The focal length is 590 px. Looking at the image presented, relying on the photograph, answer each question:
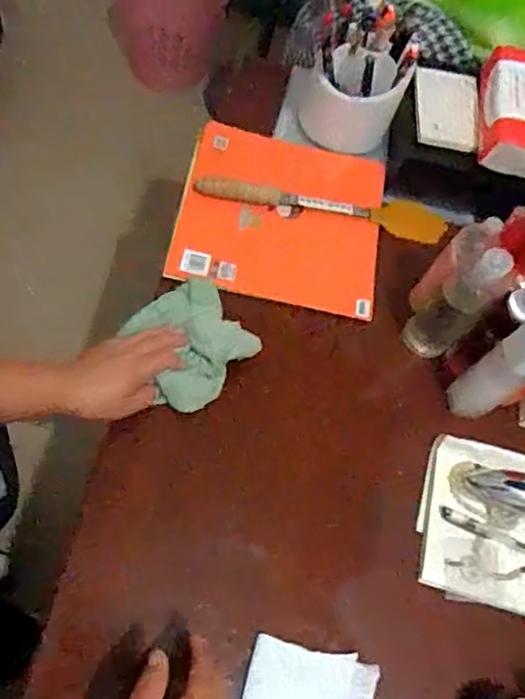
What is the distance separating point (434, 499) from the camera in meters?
0.627

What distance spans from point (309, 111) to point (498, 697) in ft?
2.267

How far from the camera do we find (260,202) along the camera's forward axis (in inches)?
29.83

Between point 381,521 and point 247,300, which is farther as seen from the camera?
point 247,300

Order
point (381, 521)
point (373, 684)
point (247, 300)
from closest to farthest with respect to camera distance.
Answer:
point (373, 684) → point (381, 521) → point (247, 300)

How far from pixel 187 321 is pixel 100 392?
0.431 feet

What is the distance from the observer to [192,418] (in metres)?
0.617

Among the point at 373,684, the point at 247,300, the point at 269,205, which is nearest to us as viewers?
the point at 373,684

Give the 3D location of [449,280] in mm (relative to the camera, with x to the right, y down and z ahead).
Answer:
(185, -72, 631)

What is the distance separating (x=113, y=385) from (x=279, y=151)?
407mm

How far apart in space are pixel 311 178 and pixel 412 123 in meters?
0.141

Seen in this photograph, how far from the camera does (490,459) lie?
0.649 m

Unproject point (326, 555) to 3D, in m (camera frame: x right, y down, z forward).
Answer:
(0.059, 0.207, 0.609)

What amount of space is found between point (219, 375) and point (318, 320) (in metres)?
0.152

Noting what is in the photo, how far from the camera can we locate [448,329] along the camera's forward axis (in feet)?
2.284

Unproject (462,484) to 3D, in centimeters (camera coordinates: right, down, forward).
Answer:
(19.8, 13.7, 63.5)

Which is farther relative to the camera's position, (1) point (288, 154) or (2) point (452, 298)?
(1) point (288, 154)

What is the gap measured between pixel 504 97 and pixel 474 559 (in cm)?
53.4

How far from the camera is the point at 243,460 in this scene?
0.621 meters

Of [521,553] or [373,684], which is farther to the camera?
[521,553]

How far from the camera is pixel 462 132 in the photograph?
2.491 feet

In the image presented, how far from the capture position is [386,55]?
0.745 m

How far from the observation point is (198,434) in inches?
24.32
